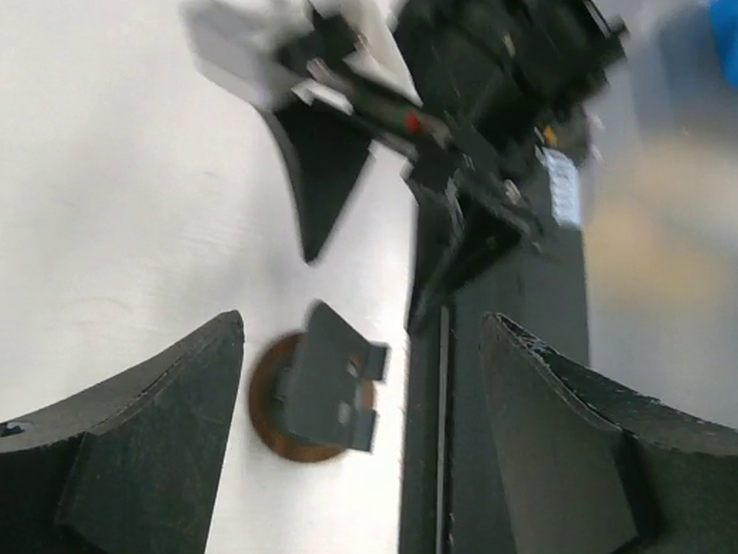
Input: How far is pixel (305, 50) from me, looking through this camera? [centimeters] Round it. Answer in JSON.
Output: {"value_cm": 17}
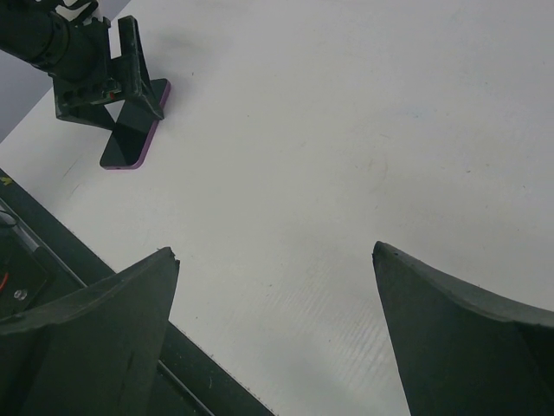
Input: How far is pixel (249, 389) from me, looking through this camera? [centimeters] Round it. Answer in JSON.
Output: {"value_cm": 28}
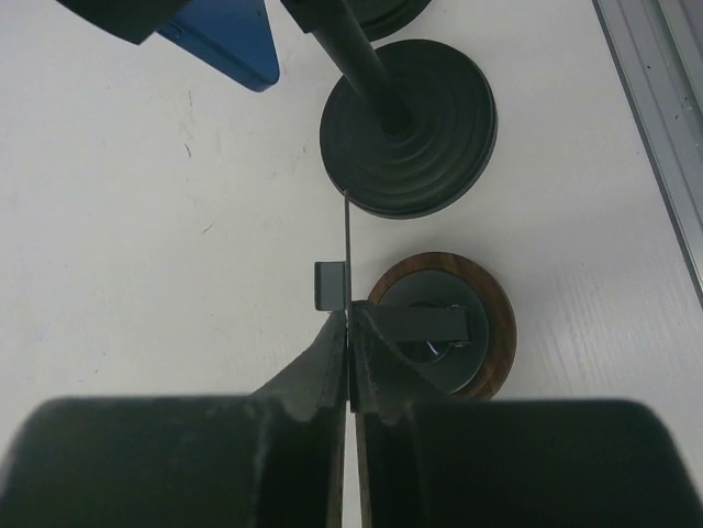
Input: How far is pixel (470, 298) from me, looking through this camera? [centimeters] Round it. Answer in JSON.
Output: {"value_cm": 24}
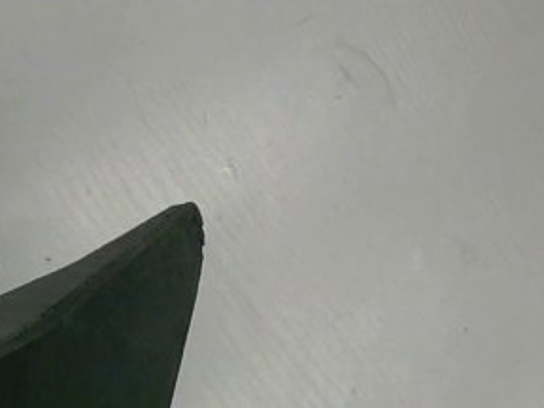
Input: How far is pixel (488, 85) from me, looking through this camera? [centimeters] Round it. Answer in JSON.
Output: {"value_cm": 41}
